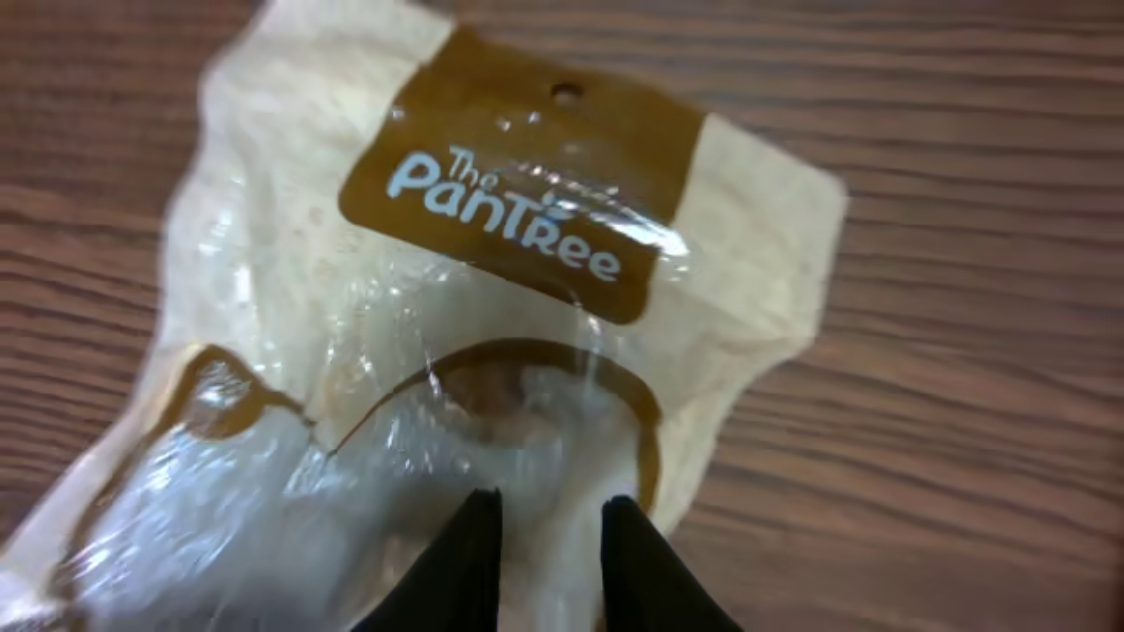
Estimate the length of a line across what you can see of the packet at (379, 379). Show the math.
True size ≈ 14.0 cm
Opposite edges: (165, 289), (685, 508)
Size in the image = √((685 − 165)² + (508 − 289)²) = 564 px
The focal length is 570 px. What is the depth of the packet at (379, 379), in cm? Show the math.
Depth = focal length × true size ÷ size in the image = 570 × 14.0 ÷ 564 = 14.1 cm
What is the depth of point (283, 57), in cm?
14.2
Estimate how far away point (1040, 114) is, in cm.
15.1
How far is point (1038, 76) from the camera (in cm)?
15.1
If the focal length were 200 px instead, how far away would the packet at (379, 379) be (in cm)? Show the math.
Depth = focal length × true size ÷ size in the image = 200 × 14.0 ÷ 564 = 5.0 cm
